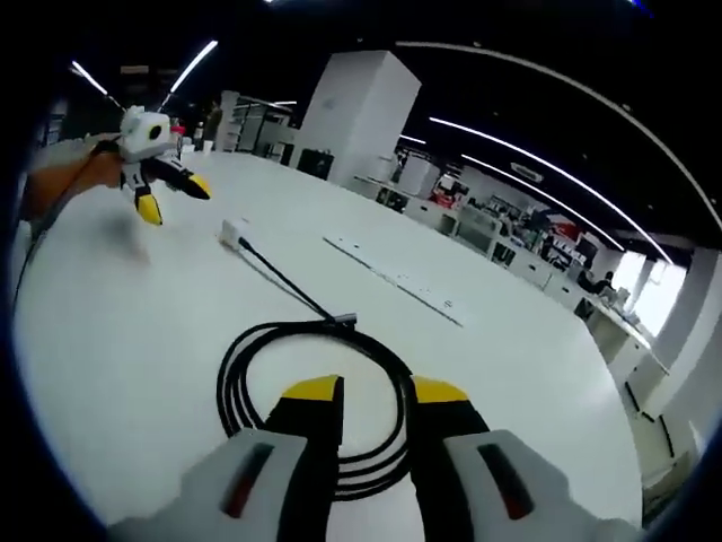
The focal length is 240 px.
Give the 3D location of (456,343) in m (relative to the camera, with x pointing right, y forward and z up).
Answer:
(0.106, 0.287, -0.089)

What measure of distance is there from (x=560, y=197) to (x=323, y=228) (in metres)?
6.147

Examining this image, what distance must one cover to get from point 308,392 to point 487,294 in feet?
1.644

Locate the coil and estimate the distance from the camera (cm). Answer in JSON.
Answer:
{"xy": [243, 398], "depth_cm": 13.1}

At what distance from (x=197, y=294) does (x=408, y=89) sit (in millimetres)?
3859

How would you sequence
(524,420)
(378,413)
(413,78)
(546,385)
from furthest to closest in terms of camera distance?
(413,78) → (546,385) → (524,420) → (378,413)

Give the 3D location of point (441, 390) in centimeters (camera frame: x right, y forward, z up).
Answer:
(2.9, 9.0, -4.9)

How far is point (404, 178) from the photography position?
8.117ft

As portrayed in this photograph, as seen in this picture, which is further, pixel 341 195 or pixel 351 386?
pixel 341 195

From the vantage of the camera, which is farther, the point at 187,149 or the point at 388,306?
the point at 187,149

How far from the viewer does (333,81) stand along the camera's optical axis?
2.552m

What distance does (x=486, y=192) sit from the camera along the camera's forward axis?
208.19 inches

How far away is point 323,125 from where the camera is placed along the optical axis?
9.116 feet

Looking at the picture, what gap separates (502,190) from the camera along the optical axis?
16.549 feet

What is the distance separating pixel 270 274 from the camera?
0.928 feet

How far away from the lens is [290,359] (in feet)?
0.600

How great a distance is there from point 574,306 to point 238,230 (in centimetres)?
242.5

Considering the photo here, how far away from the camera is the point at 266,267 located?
0.295 meters
